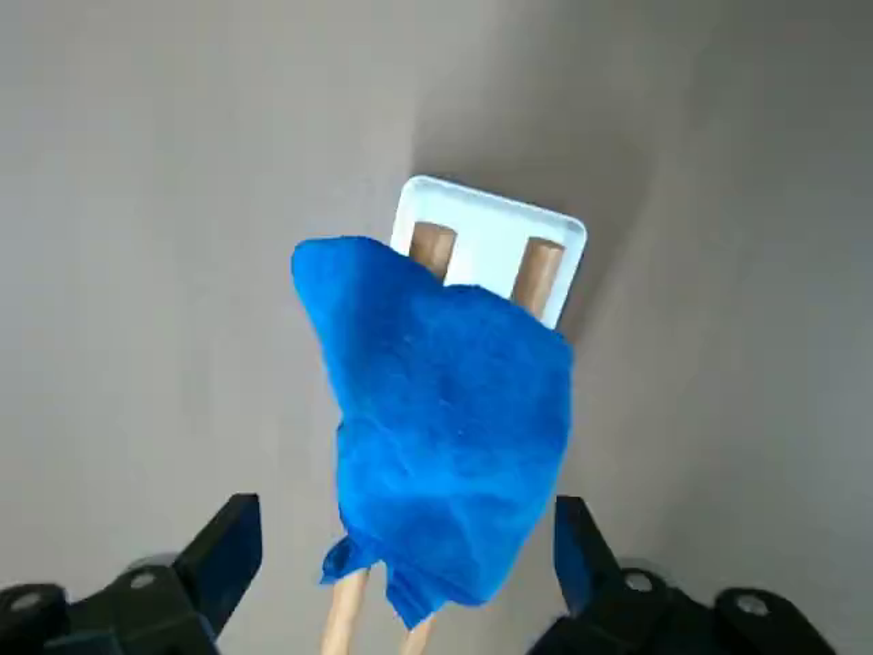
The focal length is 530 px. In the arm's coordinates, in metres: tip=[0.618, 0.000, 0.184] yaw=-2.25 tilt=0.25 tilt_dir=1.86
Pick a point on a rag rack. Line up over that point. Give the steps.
Rag rack: at (491, 225)
Where the gripper would land: (429, 451)
Gap right in the image ≈ 0.010 m
Gap up in the image ≈ 0.057 m
Image right, in the arm's axes = (cos(yaw), sin(yaw)) = (cos(-2.25), sin(-2.25)) = (-0.628, -0.778)
Image up, in the arm's axes = (-sin(yaw), cos(yaw)) = (0.778, -0.628)
Move = gap right * image right + gap up * image up = 0.010 * (-0.628, -0.778) + 0.057 * (0.778, -0.628) = (0.038, -0.044) m
Target = tip + move = (0.618, 0.000) + (0.038, -0.044) = (0.656, -0.044) m
Length of the move = sqrt(0.038^2 + (-0.044)^2) = 0.058 m
Already lined up (within 0.02 m)? 0.058 >= 0.02, so no
